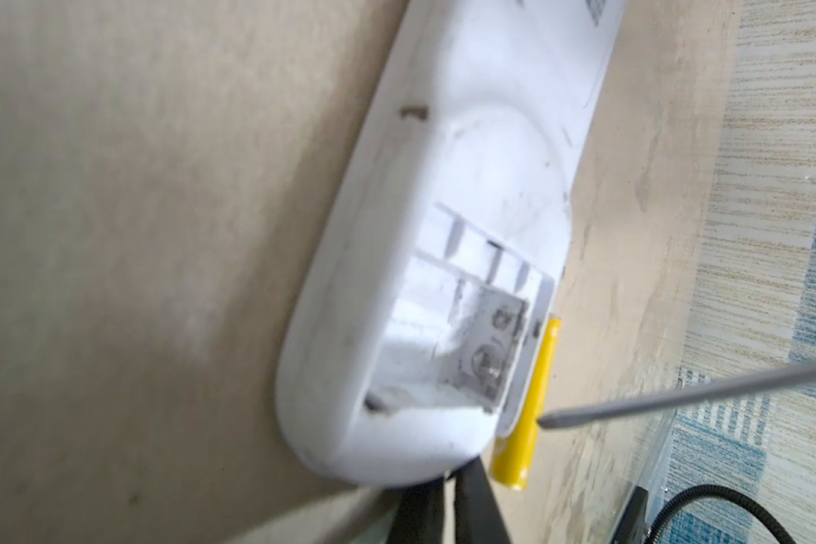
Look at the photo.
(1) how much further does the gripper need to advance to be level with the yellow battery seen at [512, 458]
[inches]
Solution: 0.3 inches.
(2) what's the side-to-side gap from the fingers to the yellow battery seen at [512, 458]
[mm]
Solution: About 18 millimeters right, I think.
